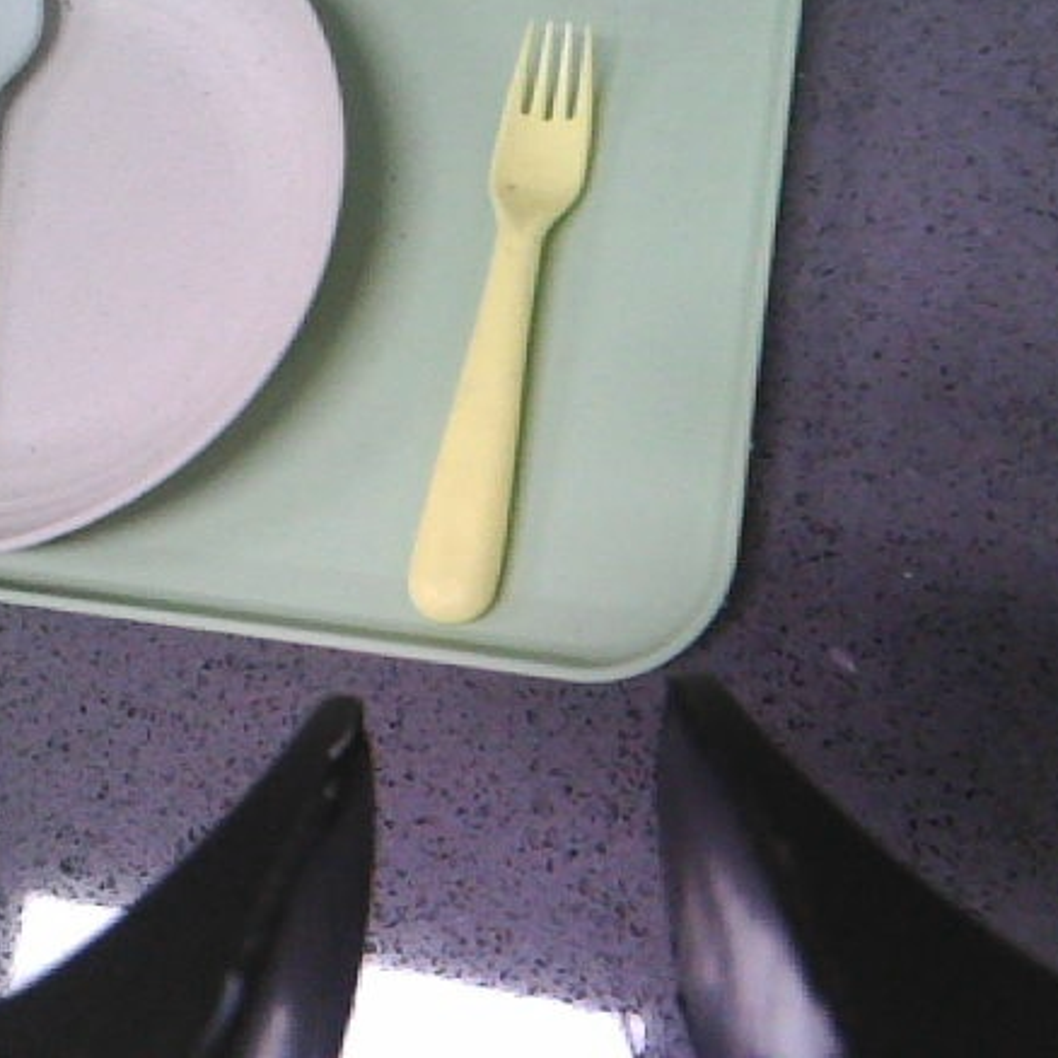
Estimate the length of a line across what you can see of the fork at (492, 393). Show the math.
Physical size: about 16.6 cm
Endpoints: (447, 622), (567, 26)
Size in pixels = sqrt((567 - 447)^2 + (622 - 26)^2) = 608 px
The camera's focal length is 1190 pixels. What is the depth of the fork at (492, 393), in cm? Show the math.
Depth = focal length * physical size / size in pixels = 1190 * 16.6 / 608 = 32.5 cm
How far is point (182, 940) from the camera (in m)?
0.073
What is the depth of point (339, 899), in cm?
9.0
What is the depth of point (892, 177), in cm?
30.7
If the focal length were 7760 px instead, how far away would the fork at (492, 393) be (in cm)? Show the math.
Depth = focal length * physical size / size in pixels = 7760 * 16.6 / 608 = 211.9 cm
